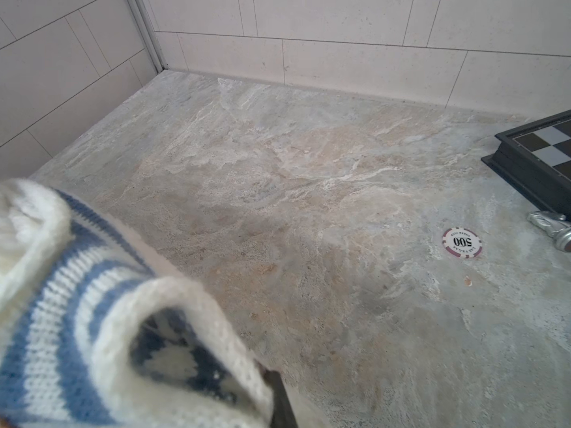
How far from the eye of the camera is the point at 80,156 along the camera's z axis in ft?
1.75

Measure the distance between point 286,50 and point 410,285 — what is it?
51.6cm

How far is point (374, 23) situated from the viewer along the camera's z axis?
0.50 meters

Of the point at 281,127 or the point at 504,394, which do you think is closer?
the point at 504,394

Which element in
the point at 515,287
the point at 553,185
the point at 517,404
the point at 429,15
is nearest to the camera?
the point at 517,404

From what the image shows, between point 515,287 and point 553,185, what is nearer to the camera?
point 515,287

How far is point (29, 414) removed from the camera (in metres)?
0.06

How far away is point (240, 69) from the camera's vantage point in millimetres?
683

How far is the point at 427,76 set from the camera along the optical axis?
519 mm

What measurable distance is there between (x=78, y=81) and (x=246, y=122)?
1.446ft

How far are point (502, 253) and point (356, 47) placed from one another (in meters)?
0.41

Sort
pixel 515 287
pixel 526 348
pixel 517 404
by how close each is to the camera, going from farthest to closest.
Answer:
1. pixel 515 287
2. pixel 526 348
3. pixel 517 404

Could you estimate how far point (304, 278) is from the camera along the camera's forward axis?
0.33 metres

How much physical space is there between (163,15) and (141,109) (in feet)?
0.78

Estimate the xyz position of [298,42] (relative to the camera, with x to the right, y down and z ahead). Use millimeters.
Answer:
(21, -326, 579)

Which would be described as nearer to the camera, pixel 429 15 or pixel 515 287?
pixel 515 287

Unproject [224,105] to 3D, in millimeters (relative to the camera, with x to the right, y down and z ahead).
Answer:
(-140, -222, 594)

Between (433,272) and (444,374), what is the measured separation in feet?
0.34

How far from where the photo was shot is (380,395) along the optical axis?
0.25 metres

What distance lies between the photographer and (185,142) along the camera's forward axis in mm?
526

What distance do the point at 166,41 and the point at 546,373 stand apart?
0.93 m

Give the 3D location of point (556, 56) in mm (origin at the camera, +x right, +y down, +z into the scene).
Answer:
(375, -204, 435)

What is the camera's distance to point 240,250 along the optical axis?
0.36 meters
